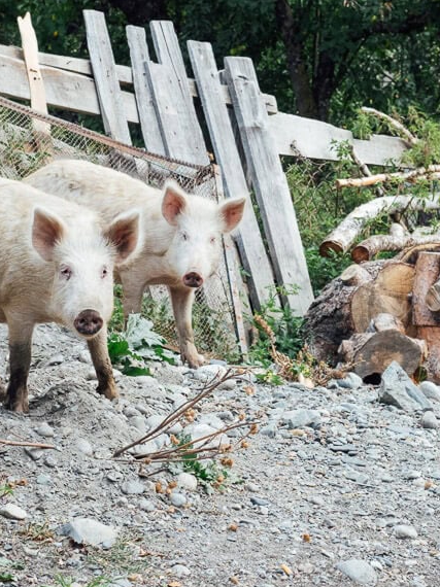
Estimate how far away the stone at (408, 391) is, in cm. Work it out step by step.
Opposite edges: (389, 365), (430, 410)
True size ≈ 33.4 cm
Size in the image = √((430 - 389)² + (410 - 365)²) = 61 px
Focal length ≈ 1200 px
Depth = focal length × true size / size in the image = 1200 × 33.4 / 61 = 657.0 cm
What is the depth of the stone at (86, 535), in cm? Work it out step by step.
Opposite edges: (63, 525), (115, 543)
True size ≈ 19.3 cm
Size in the image = √((115 - 63)² + (543 - 525)²) = 55 px
Depth = focal length × true size / size in the image = 1200 × 19.3 / 55 = 421.1 cm
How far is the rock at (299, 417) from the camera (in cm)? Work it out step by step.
Opposite edges: (281, 420), (321, 418)
True size ≈ 19.5 cm
Size in the image = √((321 - 281)² + (420 - 418)²) = 40 px
Depth = focal length × true size / size in the image = 1200 × 19.5 / 40 = 585.0 cm
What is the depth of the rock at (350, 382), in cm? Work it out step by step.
Opposite edges: (333, 381), (362, 381)
True size ≈ 17.1 cm
Size in the image = 362 - 333 = 29 px
Depth = focal length × true size / size in the image = 1200 × 17.1 / 29 = 707.6 cm
